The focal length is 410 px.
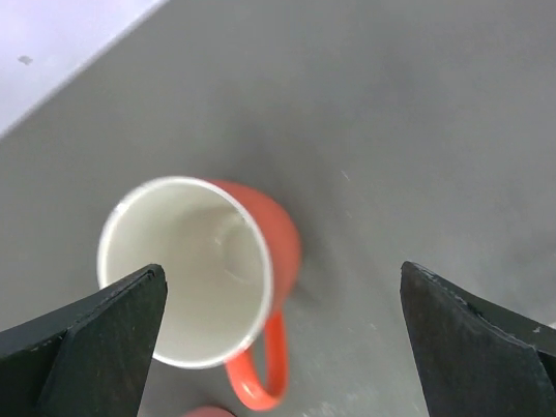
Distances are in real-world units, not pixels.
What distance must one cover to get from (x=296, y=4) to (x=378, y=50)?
2.34 inches

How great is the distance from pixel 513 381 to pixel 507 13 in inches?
8.67

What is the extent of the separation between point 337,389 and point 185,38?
253mm

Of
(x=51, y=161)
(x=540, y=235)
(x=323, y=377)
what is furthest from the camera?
(x=51, y=161)

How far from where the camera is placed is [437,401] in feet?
0.363

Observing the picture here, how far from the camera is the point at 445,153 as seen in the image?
23.4 centimetres

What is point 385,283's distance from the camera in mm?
247

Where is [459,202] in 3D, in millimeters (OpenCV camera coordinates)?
(105, -4, 233)

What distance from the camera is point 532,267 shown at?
8.83 inches

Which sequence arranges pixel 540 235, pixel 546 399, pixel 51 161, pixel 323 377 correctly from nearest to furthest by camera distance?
pixel 546 399, pixel 540 235, pixel 323 377, pixel 51 161

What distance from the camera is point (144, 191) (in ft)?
0.571

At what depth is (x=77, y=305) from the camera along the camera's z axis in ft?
0.333

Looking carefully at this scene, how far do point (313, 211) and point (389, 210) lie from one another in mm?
47

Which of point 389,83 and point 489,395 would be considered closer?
point 489,395

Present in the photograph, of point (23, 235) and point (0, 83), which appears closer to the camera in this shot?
point (0, 83)

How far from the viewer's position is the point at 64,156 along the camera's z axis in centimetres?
30.7

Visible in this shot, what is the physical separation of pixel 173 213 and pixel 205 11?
148 millimetres

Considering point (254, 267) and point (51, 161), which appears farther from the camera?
point (51, 161)

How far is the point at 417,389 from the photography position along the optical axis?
0.801 feet

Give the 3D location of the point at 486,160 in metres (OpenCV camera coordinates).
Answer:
(0.118, -0.027, 0.229)

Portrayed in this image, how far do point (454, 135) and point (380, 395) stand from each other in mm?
166

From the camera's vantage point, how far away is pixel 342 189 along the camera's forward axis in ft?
0.825

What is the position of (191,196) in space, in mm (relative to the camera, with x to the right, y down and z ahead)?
(-42, -6, 197)
